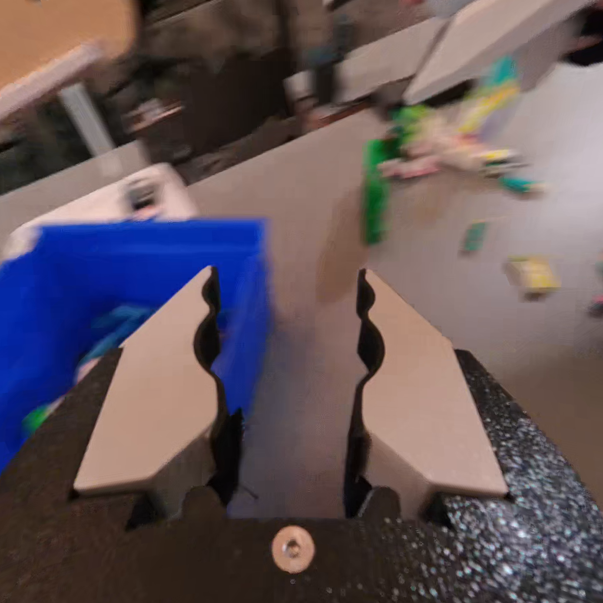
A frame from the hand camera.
From this vantage point, how far off is the spot at [213, 270] (millimetres)? Just the number.
130

Distance between the spot at [246, 125] and the spot at [125, 164] please
Measure in millimetres. Just the number.
194

So how far away from us is the spot at [342, 148] in this picture (millimetres)? Just the number.
466

Give me the depth of the spot at [370, 29]. Measure in millimetres. Just the number.
2306

Camera distance of the spot at [246, 125] (millimetres)? Just the number.
550

Of the spot at [125, 164] and the spot at [430, 82], which one is farther from the camera?
spot at [125, 164]

Find the depth of the spot at [91, 461]. Measure in millimetres. Just the number.
63

